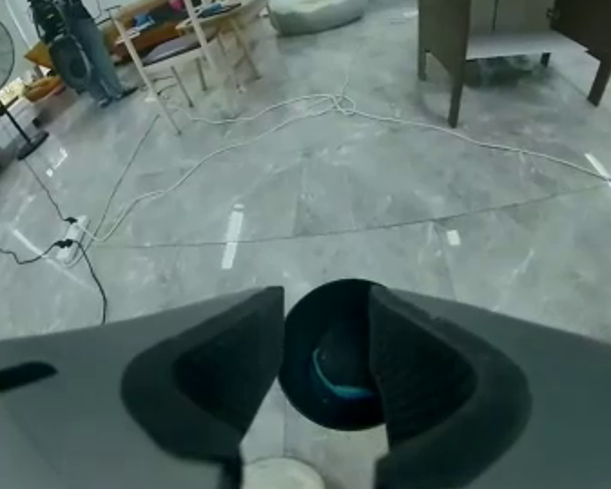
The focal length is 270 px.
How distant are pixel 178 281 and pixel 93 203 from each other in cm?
73.9

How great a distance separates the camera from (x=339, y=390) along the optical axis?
1.775ft

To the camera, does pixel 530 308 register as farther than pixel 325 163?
No

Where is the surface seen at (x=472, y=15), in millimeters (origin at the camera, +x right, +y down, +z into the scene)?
(744, -952, 776)

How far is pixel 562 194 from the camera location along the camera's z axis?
0.617m

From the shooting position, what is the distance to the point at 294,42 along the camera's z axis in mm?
1699

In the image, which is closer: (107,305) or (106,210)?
(107,305)

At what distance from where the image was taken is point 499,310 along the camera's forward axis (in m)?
0.557

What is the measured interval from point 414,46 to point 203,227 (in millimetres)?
1554

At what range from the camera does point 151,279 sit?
833 millimetres

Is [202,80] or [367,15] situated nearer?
[202,80]

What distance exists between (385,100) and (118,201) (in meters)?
1.266

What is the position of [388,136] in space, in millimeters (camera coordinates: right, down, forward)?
(310, -387, 919)

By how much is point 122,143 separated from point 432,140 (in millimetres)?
1642

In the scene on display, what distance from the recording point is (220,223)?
0.894 metres

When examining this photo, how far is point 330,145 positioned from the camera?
38.10 inches

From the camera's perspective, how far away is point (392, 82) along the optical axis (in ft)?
3.625

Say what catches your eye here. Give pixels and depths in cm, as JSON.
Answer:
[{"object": "trash", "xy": [332, 386], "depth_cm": 54.6}]
